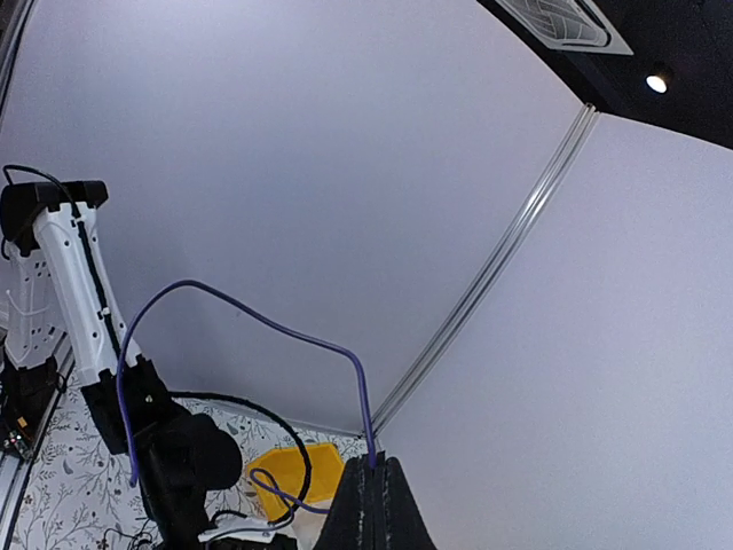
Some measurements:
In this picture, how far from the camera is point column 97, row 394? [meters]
I'd say 0.293 m.

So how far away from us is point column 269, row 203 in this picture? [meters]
Depth: 0.649 m.

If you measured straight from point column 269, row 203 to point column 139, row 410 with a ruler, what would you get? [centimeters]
Best guess: 42.1 cm.

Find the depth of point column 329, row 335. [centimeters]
The camera is 81.0 cm from point column 329, row 335.

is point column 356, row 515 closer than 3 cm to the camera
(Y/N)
N

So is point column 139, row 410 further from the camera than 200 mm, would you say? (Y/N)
Y

